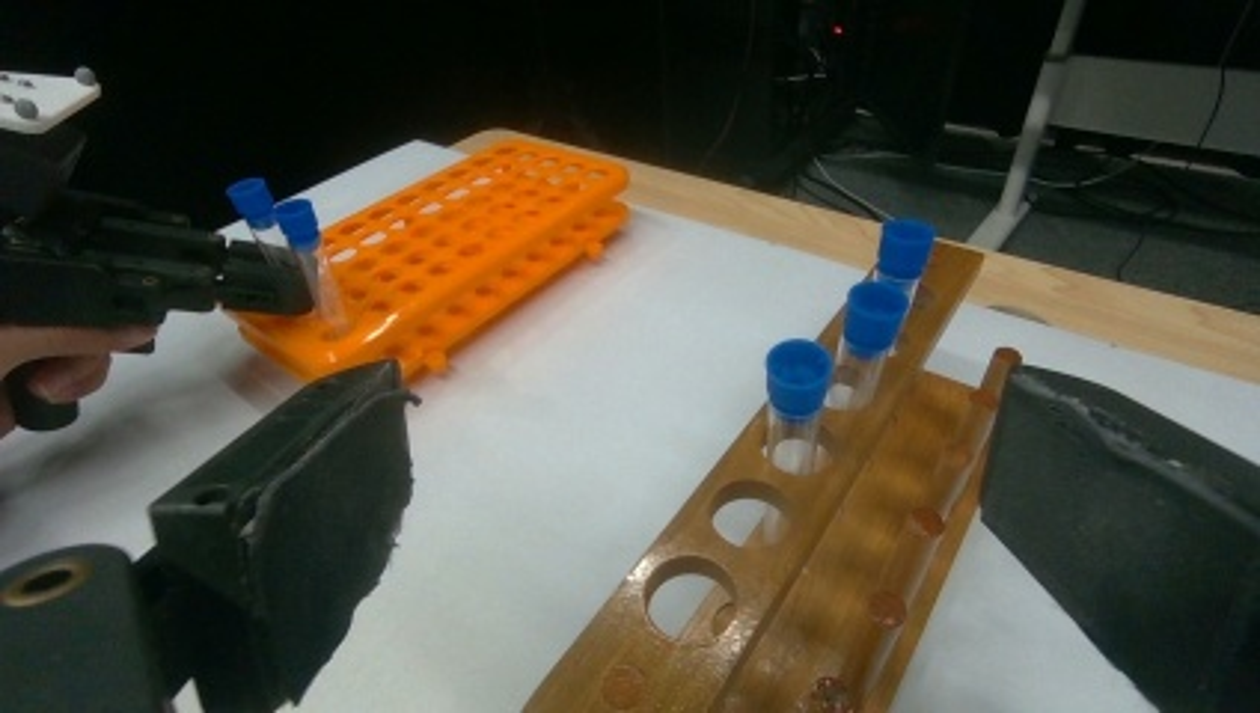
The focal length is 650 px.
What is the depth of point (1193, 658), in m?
0.06
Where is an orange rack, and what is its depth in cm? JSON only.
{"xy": [447, 251], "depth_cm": 37.6}
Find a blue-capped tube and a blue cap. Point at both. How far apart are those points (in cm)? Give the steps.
Blue-capped tube: pixel (878, 304), depth ≈ 18.4 cm
Blue cap: pixel (797, 360), depth ≈ 16.7 cm
Offset in the image plane ≈ 3.2 cm
Depth offset = 18.4 − 16.7 = 1.7 cm
Straight-line distance = √(offset in the image plane² + depth offset²) = √(3.2² + 1.7²) = 3.6 cm
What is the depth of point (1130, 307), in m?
0.39
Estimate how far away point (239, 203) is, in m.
0.29
